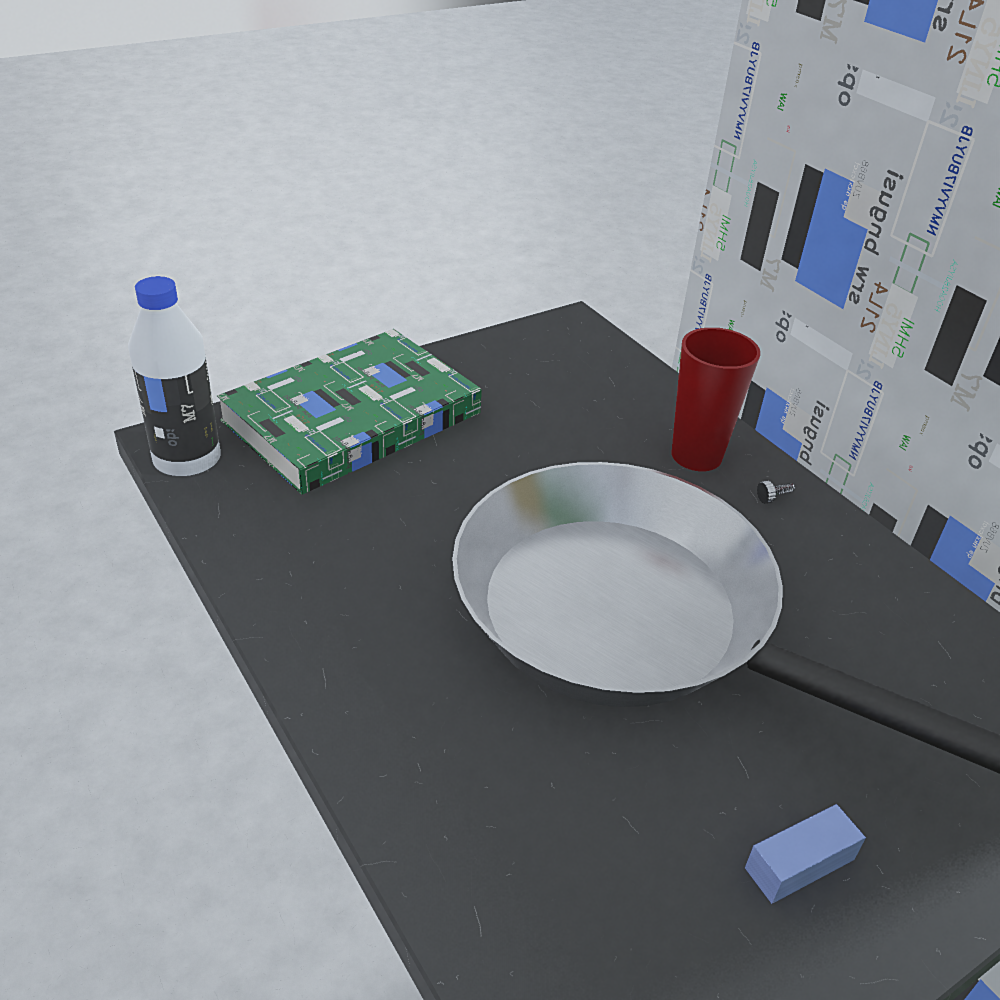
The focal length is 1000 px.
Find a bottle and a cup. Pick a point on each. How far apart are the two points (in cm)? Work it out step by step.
Bottle: pixel (172, 382), depth ≈ 79.4 cm
Cup: pixel (710, 394), depth ≈ 83.5 cm
Offset across the image ≈ 43.5 cm
Depth offset = 83.5 - 79.4 = 4.1 cm
Total distance = √(offset across the image² + depth offset²) = √(43.5² + 4.1²) = 43.7 cm
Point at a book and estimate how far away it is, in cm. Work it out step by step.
Location: (348, 408)
Edge pixels: (251, 447), (454, 371)
Span in the image = √((454 - 251)² + (447 - 371)²) = 217 px
True span ≈ 20.3 cm
Distance from the camera = focal length · true span / span in the image = 1000 · 20.3 / 217 = 93.5 cm
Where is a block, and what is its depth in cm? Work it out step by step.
Location: (804, 853)
Edge pixels: (754, 879), (854, 825)
Span in the image = √((854 - 754)² + (879 - 825)²) = 114 px
True span ≈ 6.8 cm
Distance from the camera = focal length · true span / span in the image = 1000 · 6.8 / 114 = 59.6 cm
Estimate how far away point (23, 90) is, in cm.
397.9
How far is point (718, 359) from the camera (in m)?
0.878
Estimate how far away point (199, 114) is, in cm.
387.9
